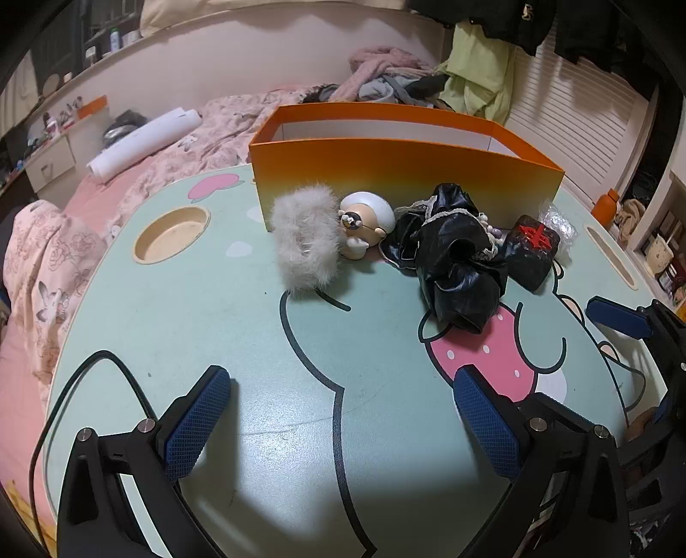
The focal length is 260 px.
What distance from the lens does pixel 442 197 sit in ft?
0.437

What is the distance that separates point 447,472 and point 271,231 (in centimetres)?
17.8

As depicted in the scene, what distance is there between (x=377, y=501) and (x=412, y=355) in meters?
0.069

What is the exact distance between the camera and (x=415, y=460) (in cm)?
8.7

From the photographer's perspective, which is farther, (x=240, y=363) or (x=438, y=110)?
(x=438, y=110)

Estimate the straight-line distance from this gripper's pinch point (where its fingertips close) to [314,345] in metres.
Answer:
0.017

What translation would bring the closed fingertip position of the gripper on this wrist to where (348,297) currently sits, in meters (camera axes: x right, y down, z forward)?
(0.004, -0.031, 0.011)

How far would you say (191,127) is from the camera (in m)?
0.799

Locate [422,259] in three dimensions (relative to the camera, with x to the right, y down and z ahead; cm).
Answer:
(4.1, -1.5, 13.1)

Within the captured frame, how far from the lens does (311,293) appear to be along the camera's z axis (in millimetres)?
143

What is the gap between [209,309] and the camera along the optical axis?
137 millimetres

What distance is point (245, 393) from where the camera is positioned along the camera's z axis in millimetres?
107

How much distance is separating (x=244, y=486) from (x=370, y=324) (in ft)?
0.317

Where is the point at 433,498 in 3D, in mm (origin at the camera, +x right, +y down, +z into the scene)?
(36, 83, 75)

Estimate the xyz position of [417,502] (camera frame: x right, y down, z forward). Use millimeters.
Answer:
(30, 83, 75)

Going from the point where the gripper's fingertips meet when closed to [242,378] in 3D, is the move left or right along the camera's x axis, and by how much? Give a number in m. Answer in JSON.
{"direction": "left", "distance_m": 0.046}

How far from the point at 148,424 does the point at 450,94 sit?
4.185 feet

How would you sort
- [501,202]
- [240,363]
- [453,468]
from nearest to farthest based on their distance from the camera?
1. [453,468]
2. [240,363]
3. [501,202]

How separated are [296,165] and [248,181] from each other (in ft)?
0.410

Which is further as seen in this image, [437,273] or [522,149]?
[522,149]

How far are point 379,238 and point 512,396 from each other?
0.112 metres

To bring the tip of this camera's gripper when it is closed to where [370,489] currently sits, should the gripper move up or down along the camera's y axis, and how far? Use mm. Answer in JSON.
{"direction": "down", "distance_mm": 42}

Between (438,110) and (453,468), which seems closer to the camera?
(453,468)

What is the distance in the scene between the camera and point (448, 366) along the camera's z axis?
11.4 cm

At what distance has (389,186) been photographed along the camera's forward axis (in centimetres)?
15.8

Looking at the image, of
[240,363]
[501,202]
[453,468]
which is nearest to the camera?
[453,468]

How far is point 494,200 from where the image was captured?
0.166m
